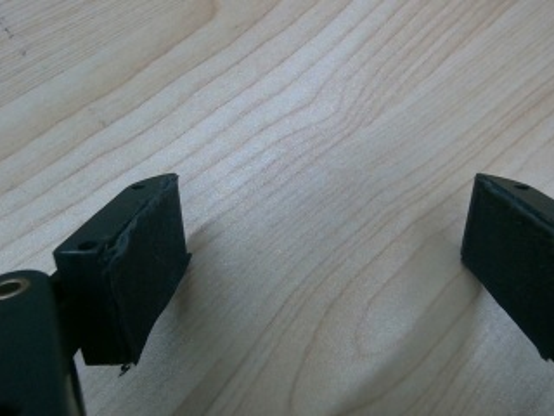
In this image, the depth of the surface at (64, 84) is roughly 13.0 cm.
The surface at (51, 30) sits 14.2 cm from the camera.
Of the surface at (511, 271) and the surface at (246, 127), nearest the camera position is the surface at (511, 271).
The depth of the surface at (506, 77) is 12.4 cm.
